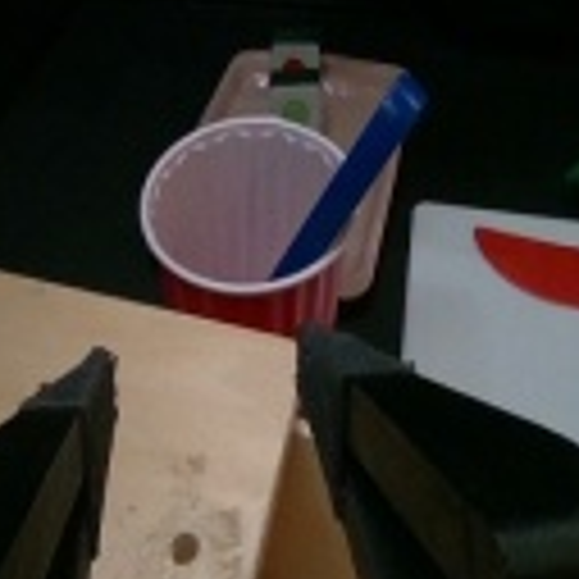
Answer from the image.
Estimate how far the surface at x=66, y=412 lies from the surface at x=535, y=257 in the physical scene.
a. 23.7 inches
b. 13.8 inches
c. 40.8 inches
b
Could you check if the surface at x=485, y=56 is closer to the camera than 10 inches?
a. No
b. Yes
a
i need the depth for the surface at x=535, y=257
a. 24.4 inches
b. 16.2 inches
b
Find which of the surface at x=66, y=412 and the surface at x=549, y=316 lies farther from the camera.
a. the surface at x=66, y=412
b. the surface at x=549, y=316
b
